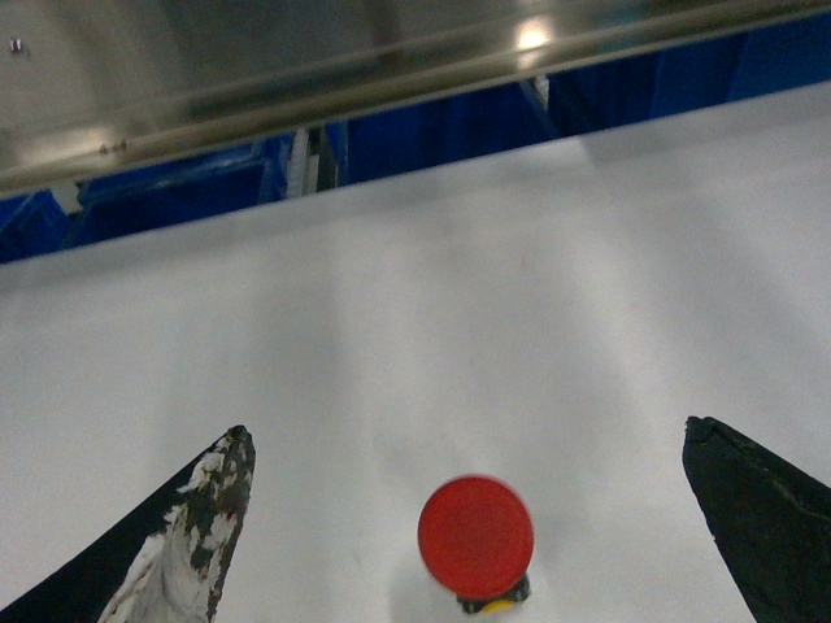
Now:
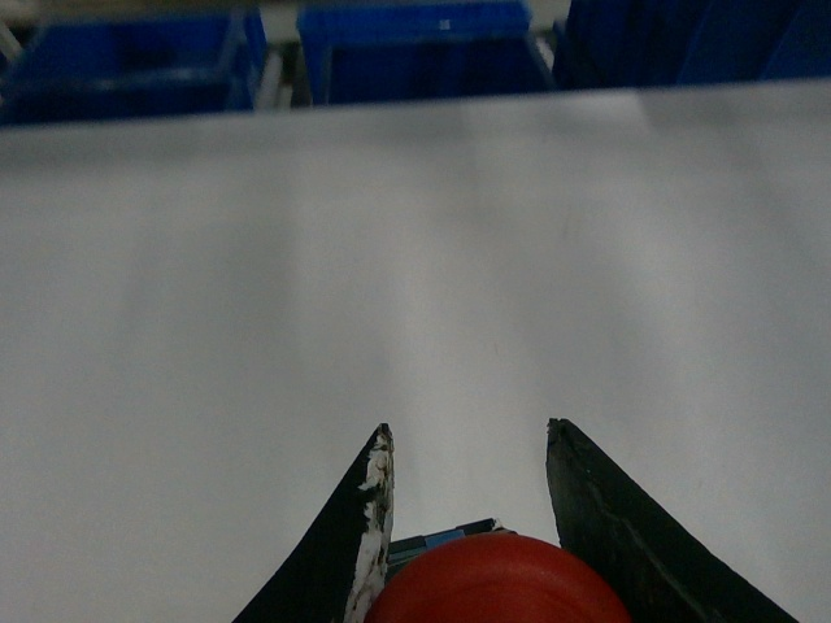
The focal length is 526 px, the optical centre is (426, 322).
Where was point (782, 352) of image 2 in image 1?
[706, 335]
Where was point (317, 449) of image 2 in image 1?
[340, 453]
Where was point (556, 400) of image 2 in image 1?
[521, 395]
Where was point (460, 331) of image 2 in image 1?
[443, 352]
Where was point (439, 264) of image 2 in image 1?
[425, 301]
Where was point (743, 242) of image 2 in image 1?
[673, 249]
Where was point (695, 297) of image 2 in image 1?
[632, 300]
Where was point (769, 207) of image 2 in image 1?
[695, 216]
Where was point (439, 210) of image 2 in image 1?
[423, 259]
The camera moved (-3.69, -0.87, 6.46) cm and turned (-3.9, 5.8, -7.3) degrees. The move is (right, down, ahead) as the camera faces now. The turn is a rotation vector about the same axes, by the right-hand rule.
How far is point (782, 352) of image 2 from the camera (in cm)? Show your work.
Match in image 1: (706, 335)
Lens distortion: small
With the camera's turn undone = (706, 335) rotated by (3.9, -5.8, 7.3) degrees = (639, 330)
Parallax in x = 639 - 782 = -143 px
Pixels from centre = 639 - 426 = 213 px
Depth = (focal length · move right - pixels from centre · move ahead) / parallax = (526 · (-3.69) - 213 · 6.46) / (-143) = (-1940.94 - 1375.98) / (-143) = -3316.92 / (-143) = 23.2 cm
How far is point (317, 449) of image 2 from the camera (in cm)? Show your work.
Match in image 1: (340, 453)
Lens distortion: small
With the camera's turn undone = (340, 453) rotated by (3.9, -5.8, 7.3) degrees = (272, 403)
Parallax in y = 403 - 449 = -46 px
Pixels from centre = 403 - 322 = 81 px
Depth = (focal length · move down - pixels from centre · move ahead) / parallax = (526 · (-0.87) - 81 · 6.46) / (-46) = (-457.62 - 523.26) / (-46) = -980.88 / (-46) = 21.3 cm
